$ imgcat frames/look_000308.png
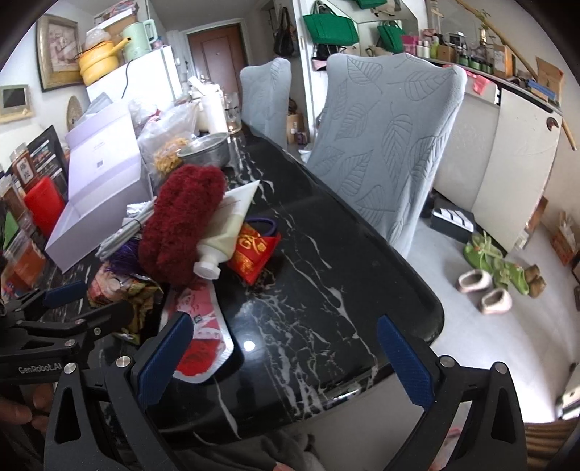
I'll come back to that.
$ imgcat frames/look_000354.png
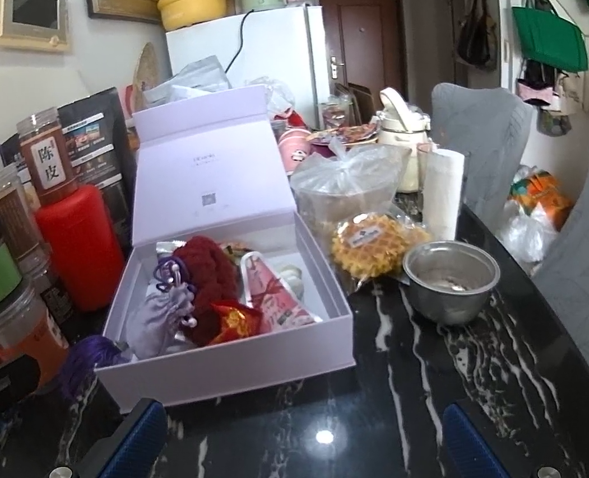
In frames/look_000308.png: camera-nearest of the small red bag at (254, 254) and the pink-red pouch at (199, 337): the pink-red pouch
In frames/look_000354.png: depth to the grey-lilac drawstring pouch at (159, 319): 27.4 cm
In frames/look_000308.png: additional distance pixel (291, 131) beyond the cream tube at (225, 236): 194.9 cm
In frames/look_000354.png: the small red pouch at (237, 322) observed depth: 28.4 cm
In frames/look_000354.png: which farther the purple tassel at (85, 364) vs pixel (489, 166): pixel (489, 166)
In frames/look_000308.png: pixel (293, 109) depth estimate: 204.8 cm
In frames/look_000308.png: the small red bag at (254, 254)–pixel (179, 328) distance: 10.0 cm
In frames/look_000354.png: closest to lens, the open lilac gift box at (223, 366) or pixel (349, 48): the open lilac gift box at (223, 366)
